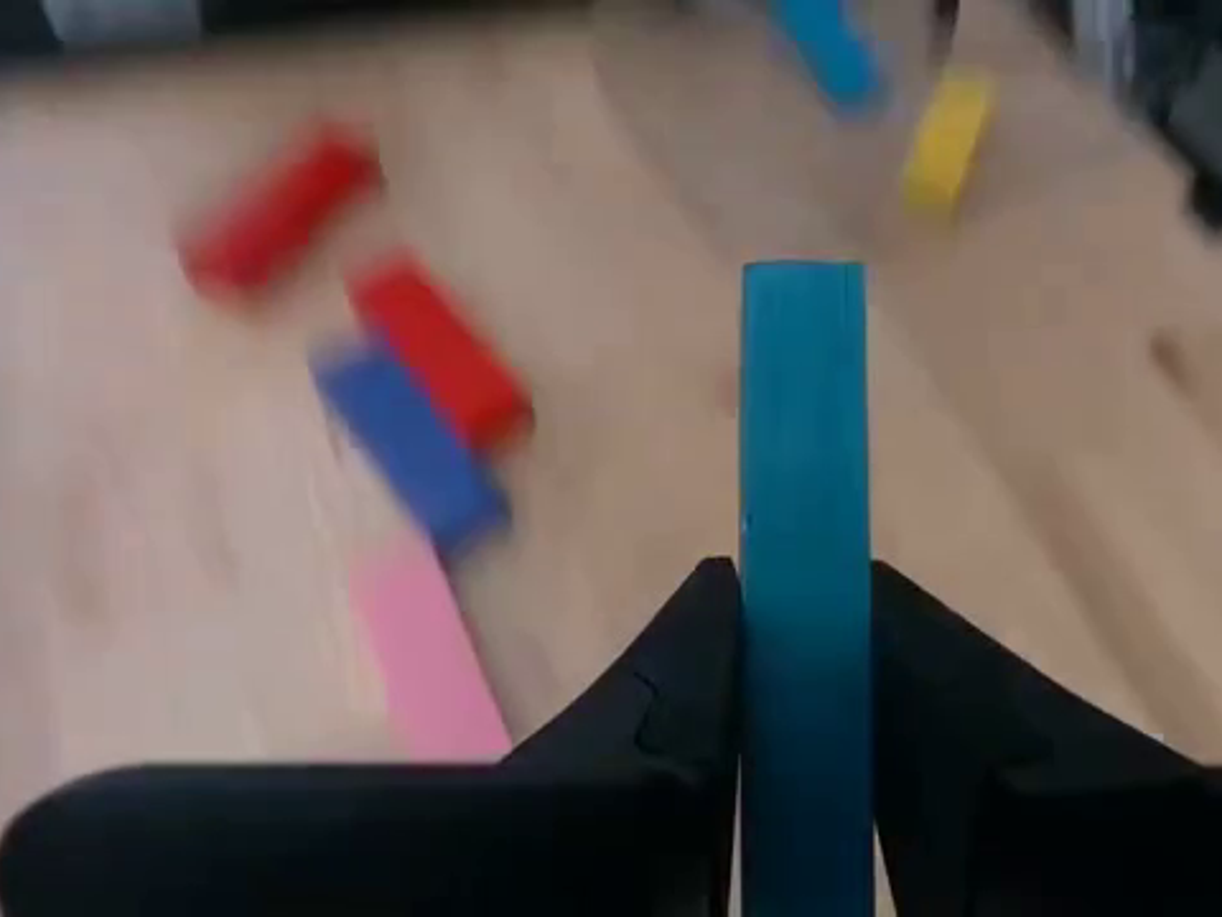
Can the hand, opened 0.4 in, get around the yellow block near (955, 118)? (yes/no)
no
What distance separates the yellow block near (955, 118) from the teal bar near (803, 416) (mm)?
The real-world distance between the yellow block near (955, 118) and the teal bar near (803, 416) is approximately 310 mm.
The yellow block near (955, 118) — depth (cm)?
The yellow block near (955, 118) sits 35.1 cm from the camera.
